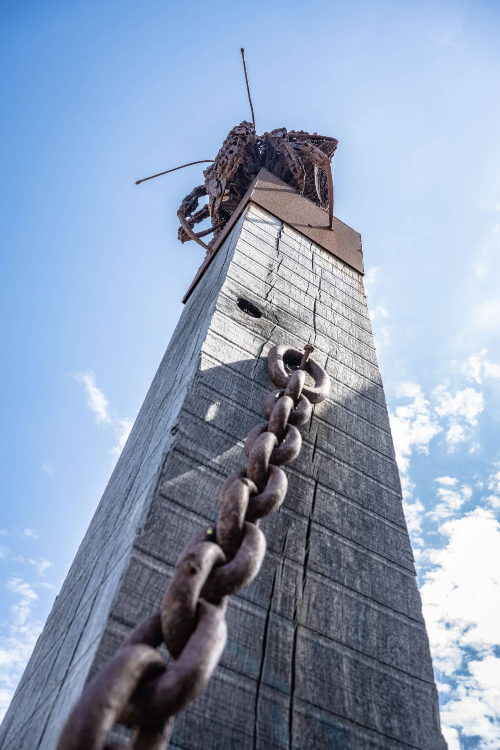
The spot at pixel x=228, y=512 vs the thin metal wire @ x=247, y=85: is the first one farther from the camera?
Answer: no
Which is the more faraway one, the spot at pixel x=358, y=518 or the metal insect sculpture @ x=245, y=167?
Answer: metal insect sculpture @ x=245, y=167
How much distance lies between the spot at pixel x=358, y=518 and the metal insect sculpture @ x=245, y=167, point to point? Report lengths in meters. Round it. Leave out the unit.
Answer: 0.92
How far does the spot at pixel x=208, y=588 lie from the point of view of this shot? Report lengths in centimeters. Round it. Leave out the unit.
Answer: 61
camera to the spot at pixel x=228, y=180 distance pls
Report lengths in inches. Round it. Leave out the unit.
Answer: 59
